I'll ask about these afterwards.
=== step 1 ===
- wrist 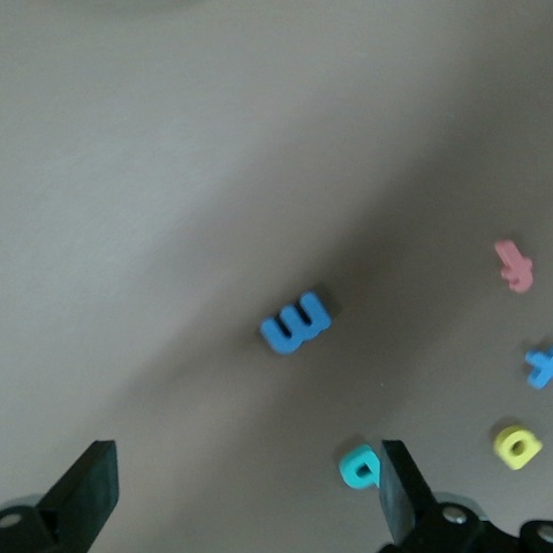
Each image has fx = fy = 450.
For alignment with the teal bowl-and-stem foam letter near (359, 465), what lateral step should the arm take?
6.2cm to the right.

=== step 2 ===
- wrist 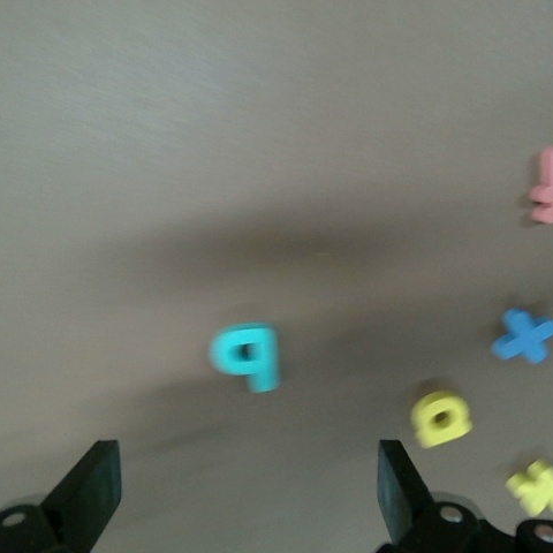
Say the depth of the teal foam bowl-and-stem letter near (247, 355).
Approximately 20.5cm.

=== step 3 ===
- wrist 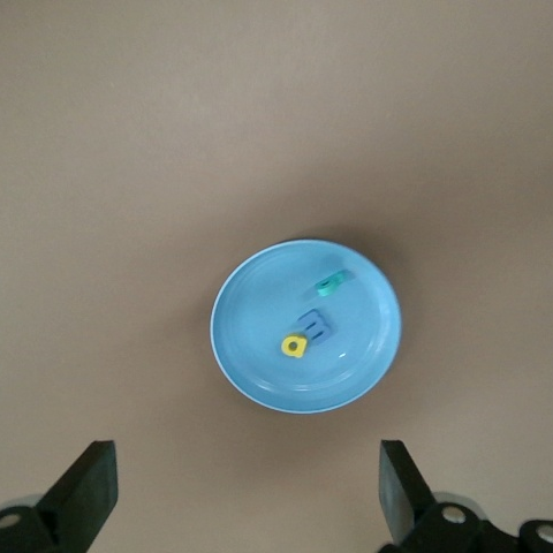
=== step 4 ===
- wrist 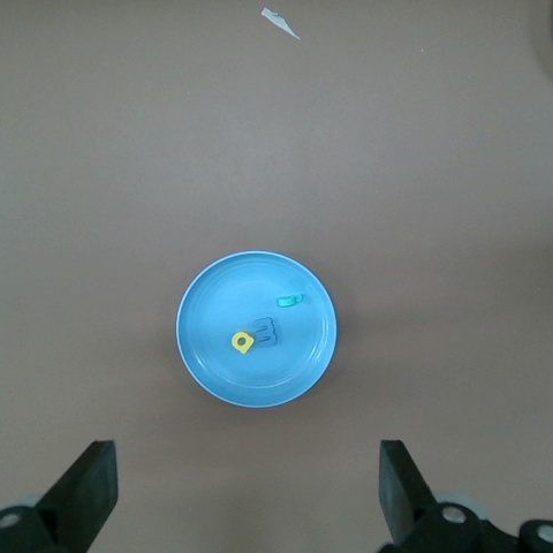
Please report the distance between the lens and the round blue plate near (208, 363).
Approximately 57.1cm.

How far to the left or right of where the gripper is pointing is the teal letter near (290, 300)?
2.6cm to the right.

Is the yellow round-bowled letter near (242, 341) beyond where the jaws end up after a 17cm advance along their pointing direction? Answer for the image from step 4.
Yes.

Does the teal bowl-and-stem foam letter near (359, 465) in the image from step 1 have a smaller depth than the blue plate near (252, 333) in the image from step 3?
Yes.

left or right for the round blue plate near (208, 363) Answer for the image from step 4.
Left.

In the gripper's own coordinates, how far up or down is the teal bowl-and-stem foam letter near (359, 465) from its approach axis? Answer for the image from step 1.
6.5cm down.

